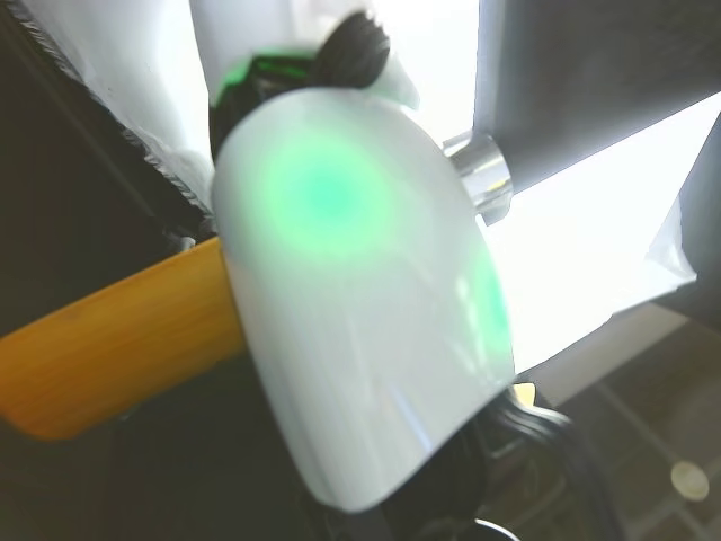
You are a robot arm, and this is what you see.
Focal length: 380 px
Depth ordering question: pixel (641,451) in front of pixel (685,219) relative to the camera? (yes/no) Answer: no
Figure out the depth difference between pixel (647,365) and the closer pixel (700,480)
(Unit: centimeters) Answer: 28.9 centimeters
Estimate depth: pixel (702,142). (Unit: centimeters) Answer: 47.0 centimeters
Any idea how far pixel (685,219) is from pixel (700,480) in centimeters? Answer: 193.9 centimeters
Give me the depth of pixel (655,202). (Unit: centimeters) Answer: 52.3 centimeters
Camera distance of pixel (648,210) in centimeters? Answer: 53.1 centimeters
